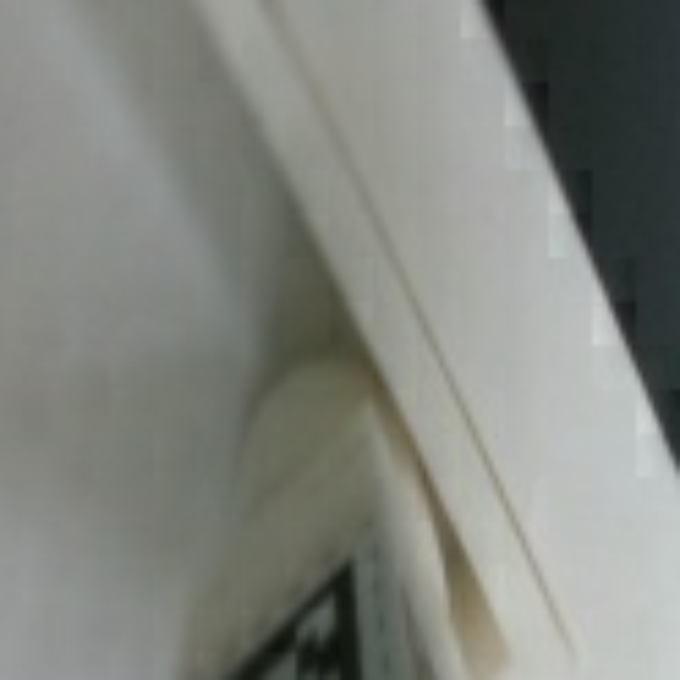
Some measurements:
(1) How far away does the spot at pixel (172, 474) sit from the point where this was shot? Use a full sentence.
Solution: Seen from the camera, the spot at pixel (172, 474) lies at a depth of 15.0 centimeters.
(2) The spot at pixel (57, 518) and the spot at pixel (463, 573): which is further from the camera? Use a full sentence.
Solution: From the camera's viewpoint, the farther of the spot at pixel (57, 518) and the spot at pixel (463, 573) is the spot at pixel (57, 518).
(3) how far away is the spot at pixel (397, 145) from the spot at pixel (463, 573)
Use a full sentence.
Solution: The spot at pixel (397, 145) lies at a distance from the spot at pixel (463, 573) of about 3.8 centimeters.
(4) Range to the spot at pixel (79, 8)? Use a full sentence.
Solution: From the lens, the spot at pixel (79, 8) is about 13.8 centimeters away.
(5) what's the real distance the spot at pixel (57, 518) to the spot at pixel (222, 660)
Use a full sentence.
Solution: The spot at pixel (57, 518) and the spot at pixel (222, 660) are 6.7 centimeters apart.
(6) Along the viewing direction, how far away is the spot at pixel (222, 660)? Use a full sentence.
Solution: The picture puts the spot at pixel (222, 660) at a depth of 9.4 centimeters.
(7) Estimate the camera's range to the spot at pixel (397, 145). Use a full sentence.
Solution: The distance from the camera to the spot at pixel (397, 145) is 11.7 centimeters.
